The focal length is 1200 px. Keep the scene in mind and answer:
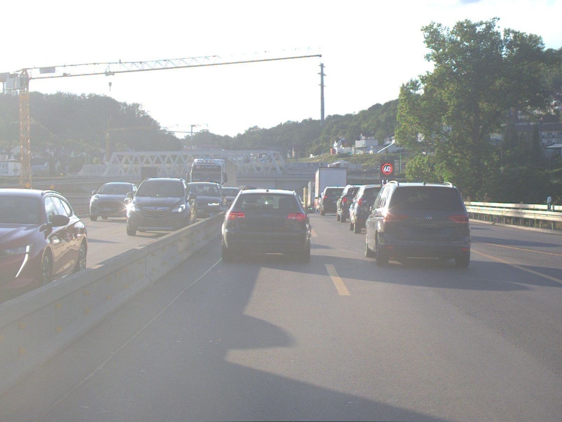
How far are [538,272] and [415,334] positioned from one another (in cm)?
962

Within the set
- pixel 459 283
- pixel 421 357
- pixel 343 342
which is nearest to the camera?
pixel 421 357

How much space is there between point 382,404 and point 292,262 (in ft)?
47.7

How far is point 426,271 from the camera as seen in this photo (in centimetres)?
2126

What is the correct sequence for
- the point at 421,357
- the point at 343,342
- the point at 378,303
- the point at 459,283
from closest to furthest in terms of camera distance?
the point at 421,357 < the point at 343,342 < the point at 378,303 < the point at 459,283

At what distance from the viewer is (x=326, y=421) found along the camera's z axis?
25.5 feet

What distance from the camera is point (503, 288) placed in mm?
17870

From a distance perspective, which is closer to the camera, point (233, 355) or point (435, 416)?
point (435, 416)

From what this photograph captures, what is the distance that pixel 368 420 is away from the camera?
25.6ft

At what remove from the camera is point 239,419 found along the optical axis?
7.86 m

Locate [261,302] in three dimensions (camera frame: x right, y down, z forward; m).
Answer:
(-0.25, 1.17, 15.56)

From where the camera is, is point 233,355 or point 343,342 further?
point 343,342

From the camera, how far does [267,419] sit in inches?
311

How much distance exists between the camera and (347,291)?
55.6 ft

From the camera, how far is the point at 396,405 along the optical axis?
8.26 metres

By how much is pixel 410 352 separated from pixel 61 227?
6.71 metres

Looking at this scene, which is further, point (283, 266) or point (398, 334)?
point (283, 266)

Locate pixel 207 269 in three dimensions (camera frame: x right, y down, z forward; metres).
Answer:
(-1.27, 1.01, 20.91)

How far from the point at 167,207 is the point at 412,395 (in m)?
26.1

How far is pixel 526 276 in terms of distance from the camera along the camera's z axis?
2052 cm

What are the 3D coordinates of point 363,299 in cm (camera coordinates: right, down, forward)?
(110, 116, 1597)

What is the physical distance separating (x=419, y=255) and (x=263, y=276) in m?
3.75

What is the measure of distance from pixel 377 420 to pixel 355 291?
917cm
